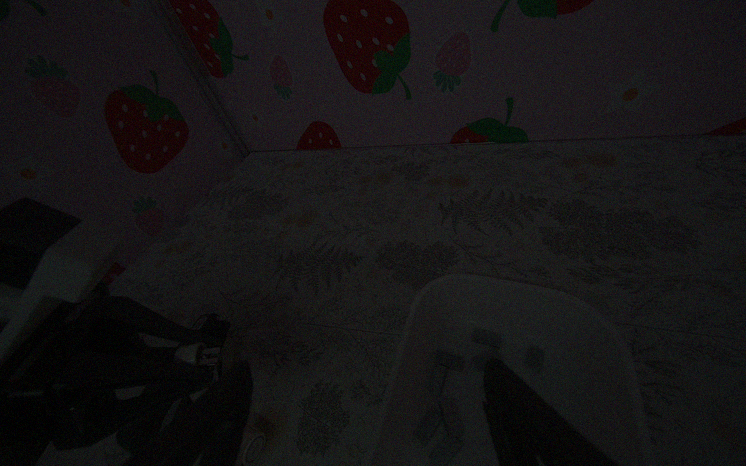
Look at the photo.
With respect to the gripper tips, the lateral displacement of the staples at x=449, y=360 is 3.4 inches to the right.
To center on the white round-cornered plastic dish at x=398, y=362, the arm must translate right.
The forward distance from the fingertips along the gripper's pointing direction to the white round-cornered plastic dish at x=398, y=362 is 3.5 inches.
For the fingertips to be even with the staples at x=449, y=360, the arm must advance 4.7 inches.
